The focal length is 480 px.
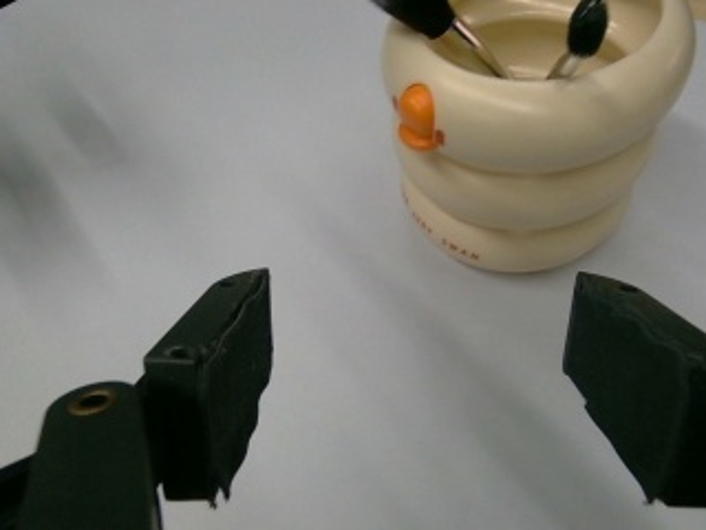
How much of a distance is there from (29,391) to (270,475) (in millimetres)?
135

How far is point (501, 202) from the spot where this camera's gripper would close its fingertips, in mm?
76

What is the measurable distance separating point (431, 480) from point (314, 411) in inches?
2.16

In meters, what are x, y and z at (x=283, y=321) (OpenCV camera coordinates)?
(-0.032, 0.027, 0.227)

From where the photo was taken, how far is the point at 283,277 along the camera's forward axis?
0.240m

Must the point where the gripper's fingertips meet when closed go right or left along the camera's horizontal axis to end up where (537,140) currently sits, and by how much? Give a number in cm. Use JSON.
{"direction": "right", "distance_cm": 4.1}

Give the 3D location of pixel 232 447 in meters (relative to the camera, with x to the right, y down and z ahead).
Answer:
(-0.019, 0.029, 0.077)

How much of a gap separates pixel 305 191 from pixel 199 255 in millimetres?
66

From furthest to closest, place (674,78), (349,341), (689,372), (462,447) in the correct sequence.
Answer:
(349,341)
(462,447)
(674,78)
(689,372)

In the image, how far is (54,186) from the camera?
1.030 ft

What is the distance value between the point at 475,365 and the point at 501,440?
0.031 m

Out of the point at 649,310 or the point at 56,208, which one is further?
the point at 56,208

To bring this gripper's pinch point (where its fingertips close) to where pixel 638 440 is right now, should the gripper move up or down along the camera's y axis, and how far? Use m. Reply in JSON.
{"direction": "down", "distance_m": 0.022}

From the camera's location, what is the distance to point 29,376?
24.4 centimetres

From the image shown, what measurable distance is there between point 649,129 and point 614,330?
0.099 metres

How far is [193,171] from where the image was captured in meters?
0.293

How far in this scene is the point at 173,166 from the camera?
0.980 feet

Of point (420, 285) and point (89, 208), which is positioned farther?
point (89, 208)

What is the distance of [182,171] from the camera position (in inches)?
11.63

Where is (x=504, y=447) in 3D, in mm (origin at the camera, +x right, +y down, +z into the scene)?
(58, 69, 179)

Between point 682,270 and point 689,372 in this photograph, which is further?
point 682,270

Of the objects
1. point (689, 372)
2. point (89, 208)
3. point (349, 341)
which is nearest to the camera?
point (689, 372)

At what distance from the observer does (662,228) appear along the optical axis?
210mm

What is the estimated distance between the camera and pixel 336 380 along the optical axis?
20.7 centimetres

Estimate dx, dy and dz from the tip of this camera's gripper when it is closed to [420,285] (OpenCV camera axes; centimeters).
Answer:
(1.8, 0.3, 10.9)

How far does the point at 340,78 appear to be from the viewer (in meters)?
0.307

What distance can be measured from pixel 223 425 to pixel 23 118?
38.5 centimetres
